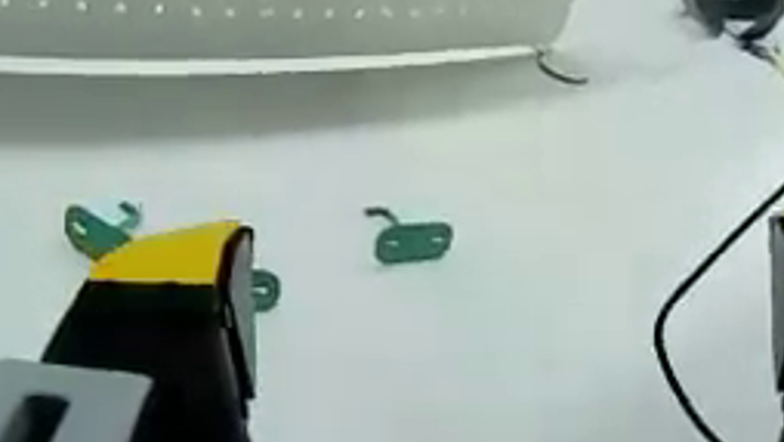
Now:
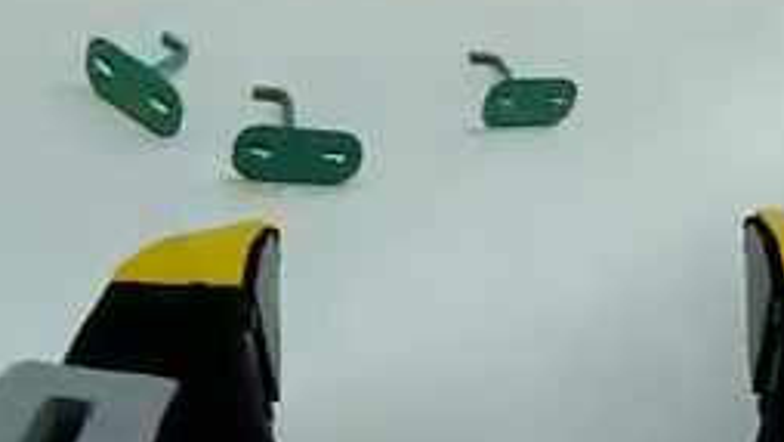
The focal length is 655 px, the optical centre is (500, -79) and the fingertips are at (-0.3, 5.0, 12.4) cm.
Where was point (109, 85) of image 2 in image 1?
[84, 241]
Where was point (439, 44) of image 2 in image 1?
[341, 202]
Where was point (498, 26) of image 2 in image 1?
[389, 183]
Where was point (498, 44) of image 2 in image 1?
[387, 199]
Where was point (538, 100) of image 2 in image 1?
[420, 240]
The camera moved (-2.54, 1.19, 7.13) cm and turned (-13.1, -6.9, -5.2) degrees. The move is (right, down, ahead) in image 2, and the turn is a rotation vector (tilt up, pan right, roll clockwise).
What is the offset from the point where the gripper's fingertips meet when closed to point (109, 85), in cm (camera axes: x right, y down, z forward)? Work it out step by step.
In image 1: (84, 241)
Lens distortion: too large to triangulate
Depth by eye ≈ 19.6 cm
Right of the camera ≈ -13.8 cm
Down from the camera ≈ 5.7 cm
Offset = (right, down, depth) - fingertips = (-13.8, 5.7, 19.6) - (-0.3, 5.0, 12.4) = (-13.5, 0.7, 7.2) cm
If I closed now, would that point be between the fingertips? no
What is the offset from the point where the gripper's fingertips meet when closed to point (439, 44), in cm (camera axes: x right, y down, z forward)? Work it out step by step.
In image 1: (341, 202)
Lens distortion: too large to triangulate
Depth by eye ≈ 29.9 cm
Right of the camera = (x - centre x) * depth / focal length = (439 - 500) * 29.9 / 655 = -2.8 cm
Down from the camera = (y - centre y) * depth / focal length = (44 - (-79)) * 29.9 / 655 = 5.6 cm
Offset = (right, down, depth) - fingertips = (-2.8, 5.6, 29.9) - (-0.3, 5.0, 12.4) = (-2.5, 0.6, 17.5) cm
If I closed now, would that point be between the fingertips? no
